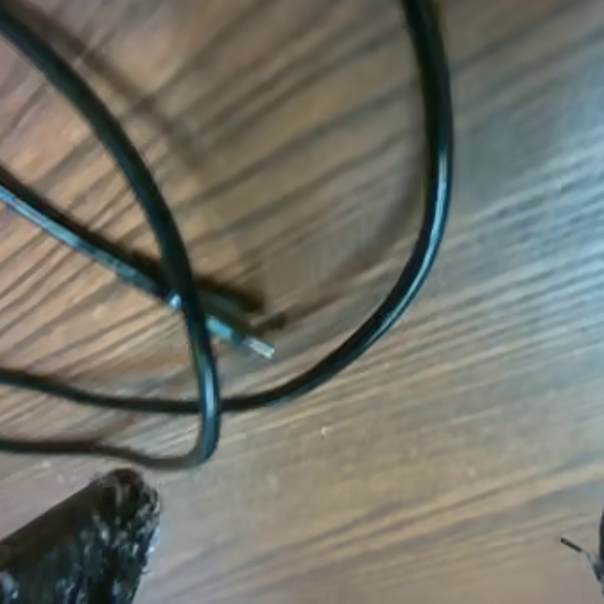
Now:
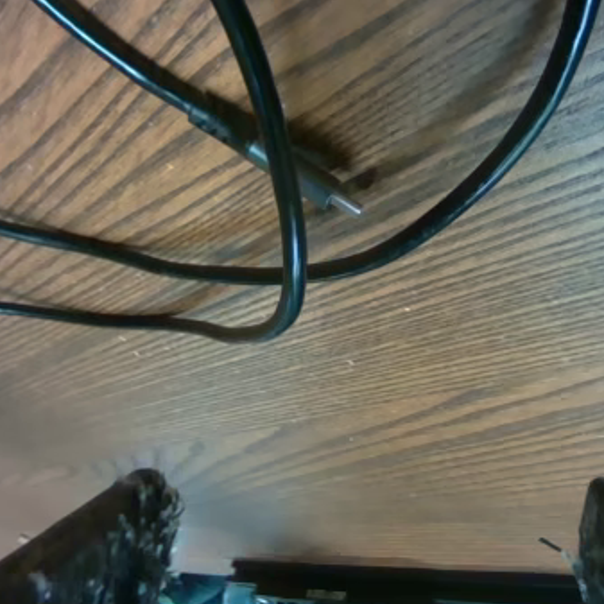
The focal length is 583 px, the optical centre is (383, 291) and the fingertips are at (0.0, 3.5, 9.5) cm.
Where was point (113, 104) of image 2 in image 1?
[47, 258]
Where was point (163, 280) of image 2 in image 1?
[88, 409]
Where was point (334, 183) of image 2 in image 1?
[245, 328]
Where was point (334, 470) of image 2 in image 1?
[266, 587]
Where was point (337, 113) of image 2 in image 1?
[251, 269]
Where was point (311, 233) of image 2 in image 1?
[226, 369]
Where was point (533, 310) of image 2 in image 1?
[436, 429]
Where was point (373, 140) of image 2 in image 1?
[282, 291]
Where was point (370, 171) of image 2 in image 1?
[280, 315]
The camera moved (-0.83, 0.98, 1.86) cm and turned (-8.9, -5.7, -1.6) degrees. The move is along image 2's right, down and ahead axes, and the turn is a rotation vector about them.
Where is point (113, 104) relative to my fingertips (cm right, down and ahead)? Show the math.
Same point in image 1: (47, 258)
Lens distortion: small
Without the rotation = (47, 258) rotated by (8.9, 5.7, 1.6) degrees = (116, 161)
Parallax in y = 161 - 104 = 57 px
Pixels from centre = 161 - 291 = -130 px
Depth = (focal length * move down - pixels from centre * move ahead) / parallax = (583 * 0.98 - (-130) * 1.86) / 57 = (571.34 - (-241.8)) / 57 = 813.14 / 57 = 14.3 cm
Right of the camera = (x - centre x) * depth / focal length = (113 - 383) * 14.3 / 583 = -6.6 cm
Down from the camera = (y - centre y) * depth / focal length = (104 - 291) * 14.3 / 583 = -4.6 cm
Offset = (right, down, depth) - fingertips = (-6.6, -4.6, 14.3) - (0.0, 3.5, 9.5) = (-6.6, -8.1, 4.8) cm
Would closing now pinch that exact spot? no
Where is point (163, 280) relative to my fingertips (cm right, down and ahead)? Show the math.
Same point in image 1: (88, 409)
Lens distortion: small
Without the rotation = (88, 409) rotated by (8.9, 5.7, 1.6) degrees = (160, 307)
Parallax in y = 307 - 280 = 27 px
Pixels from centre = 307 - 291 = 16 px
Depth = (focal length * move down - pixels from centre * move ahead) / parallax = (583 * 0.98 - 16 * 1.86) / 27 = (571.34 - 29.76) / 27 = 541.58 / 27 = 20.1 cm
Right of the camera = (x - centre x) * depth / focal length = (163 - 383) * 20.1 / 583 = -7.6 cm
Down from the camera = (y - centre y) * depth / focal length = (280 - 291) * 20.1 / 583 = -0.4 cm
Offset = (right, down, depth) - fingertips = (-7.6, -0.4, 20.1) - (0.0, 3.5, 9.5) = (-7.6, -3.9, 10.6) cm
Would closing now pinch that exact spot? no
